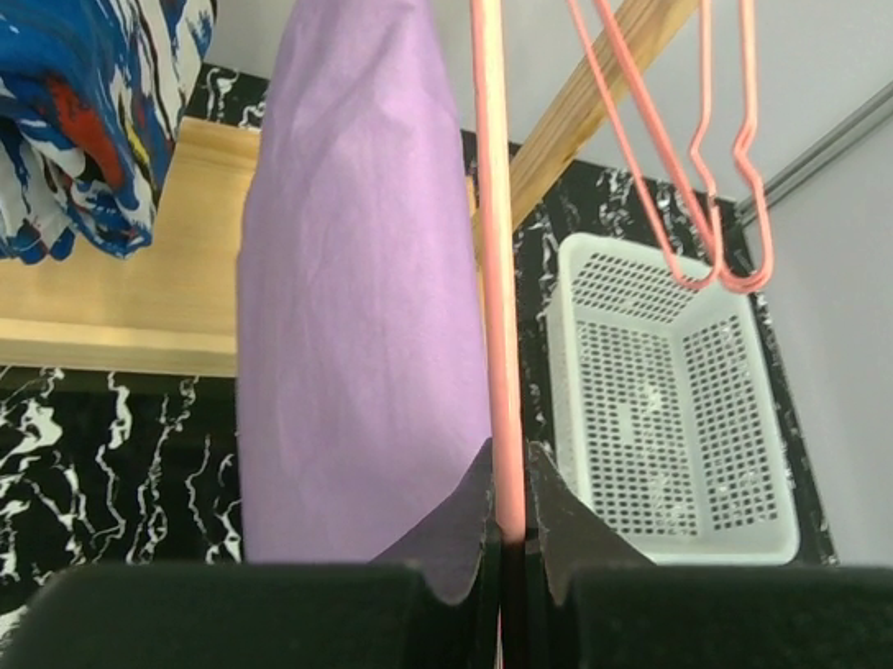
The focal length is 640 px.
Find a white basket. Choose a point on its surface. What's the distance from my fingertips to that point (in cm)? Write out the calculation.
Where the fingertips would meet: pixel (519, 459), depth ≈ 14.9 cm
White basket: pixel (665, 418), depth ≈ 77.9 cm
Forward = object depth − fingertip depth = 77.9 − 14.9 = 63.0 cm
Right of the fingertips ≈ 16.9 cm
Down from the fingertips ≈ 3.2 cm
Total distance = √(forward² + right² + down²) = √(63.0² + 16.9² + 3.2²) = 65.3 cm
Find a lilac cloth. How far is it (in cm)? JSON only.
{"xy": [363, 399], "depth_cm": 17.2}
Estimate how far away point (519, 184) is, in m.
0.54
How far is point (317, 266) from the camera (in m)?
0.19
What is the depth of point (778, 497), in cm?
68.2
